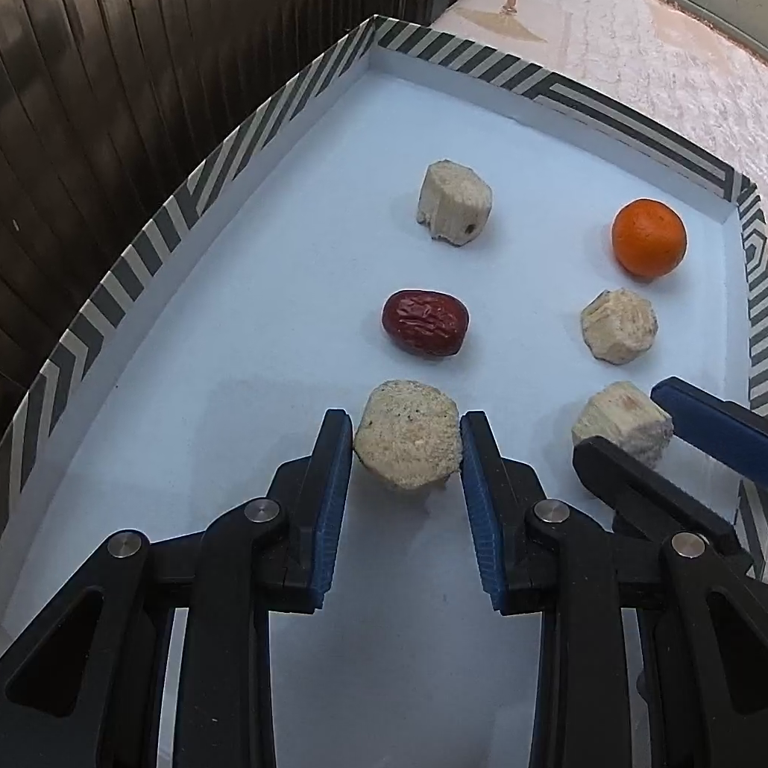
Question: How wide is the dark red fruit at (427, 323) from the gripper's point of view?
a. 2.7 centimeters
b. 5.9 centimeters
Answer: a.

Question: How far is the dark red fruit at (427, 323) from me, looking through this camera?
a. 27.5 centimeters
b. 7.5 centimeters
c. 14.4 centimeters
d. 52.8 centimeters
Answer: c.

